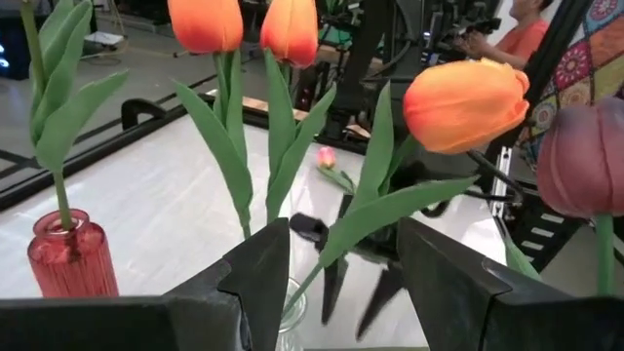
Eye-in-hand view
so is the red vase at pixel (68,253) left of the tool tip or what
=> Yes
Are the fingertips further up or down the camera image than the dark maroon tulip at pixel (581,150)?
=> In the camera image, the fingertips appear further down.
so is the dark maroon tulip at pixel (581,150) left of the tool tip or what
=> No
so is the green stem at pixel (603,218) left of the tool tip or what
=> No
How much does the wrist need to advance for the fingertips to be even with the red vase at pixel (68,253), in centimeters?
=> I'd say 11.3 centimeters.
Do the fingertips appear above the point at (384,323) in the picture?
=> Yes.
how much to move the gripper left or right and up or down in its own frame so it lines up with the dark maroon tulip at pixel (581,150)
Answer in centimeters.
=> Move 8.5 centimeters right and 2.7 centimeters up.
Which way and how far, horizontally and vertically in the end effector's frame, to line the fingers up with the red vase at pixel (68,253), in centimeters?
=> Move 20.4 centimeters left and 8.3 centimeters down.
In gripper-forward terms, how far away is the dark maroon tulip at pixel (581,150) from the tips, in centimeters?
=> About 1.2 centimeters, forward only.
